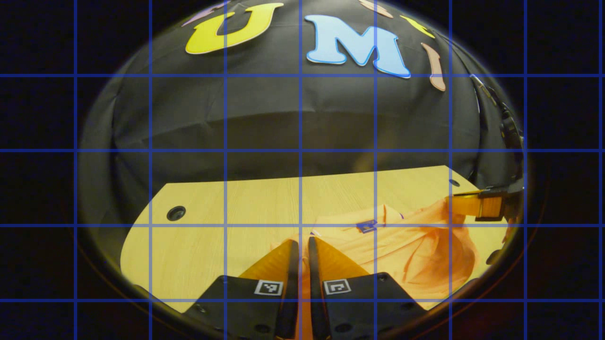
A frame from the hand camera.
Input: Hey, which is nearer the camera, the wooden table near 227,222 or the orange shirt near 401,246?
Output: orange shirt
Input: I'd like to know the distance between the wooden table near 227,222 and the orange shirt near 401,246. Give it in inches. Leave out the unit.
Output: 12.6
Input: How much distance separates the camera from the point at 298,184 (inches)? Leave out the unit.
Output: 15.1
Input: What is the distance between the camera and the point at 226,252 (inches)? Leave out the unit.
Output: 7.6
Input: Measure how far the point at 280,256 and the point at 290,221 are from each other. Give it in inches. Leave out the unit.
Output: 6.7
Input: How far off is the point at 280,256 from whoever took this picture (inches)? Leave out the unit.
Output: 4.0
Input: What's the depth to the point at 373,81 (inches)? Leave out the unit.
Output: 12.3
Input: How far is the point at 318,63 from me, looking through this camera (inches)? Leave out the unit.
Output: 11.2
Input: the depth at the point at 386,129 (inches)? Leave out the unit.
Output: 15.2
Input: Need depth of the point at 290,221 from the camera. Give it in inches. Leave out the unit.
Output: 10.6
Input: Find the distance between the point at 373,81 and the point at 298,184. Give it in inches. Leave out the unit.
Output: 15.3
